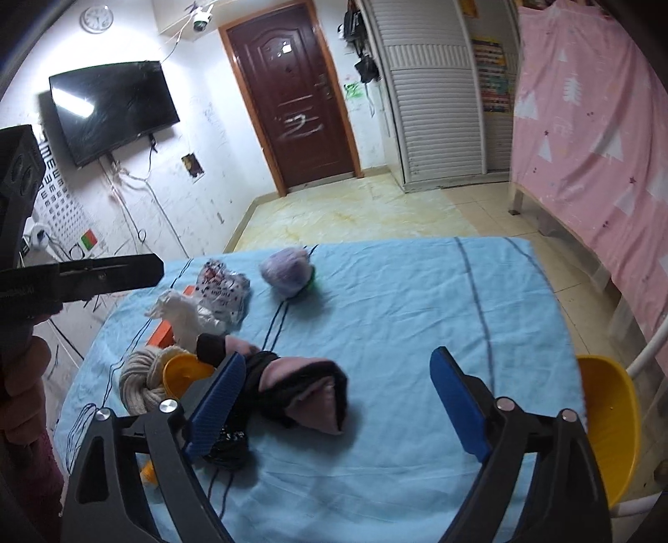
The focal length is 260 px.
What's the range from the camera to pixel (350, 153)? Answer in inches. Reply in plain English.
The range from the camera to pixel (350, 153) is 89.6 in.
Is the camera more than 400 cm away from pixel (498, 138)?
No
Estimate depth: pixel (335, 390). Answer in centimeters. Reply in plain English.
Pixel (335, 390) is at a depth of 13.9 cm.
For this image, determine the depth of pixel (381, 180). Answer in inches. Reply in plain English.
In this image, the depth of pixel (381, 180) is roughly 89.4 in.
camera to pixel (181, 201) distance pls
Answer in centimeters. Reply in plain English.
Seen from the camera, pixel (181, 201) lies at a depth of 137.1 cm.
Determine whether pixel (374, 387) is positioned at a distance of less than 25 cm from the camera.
Yes
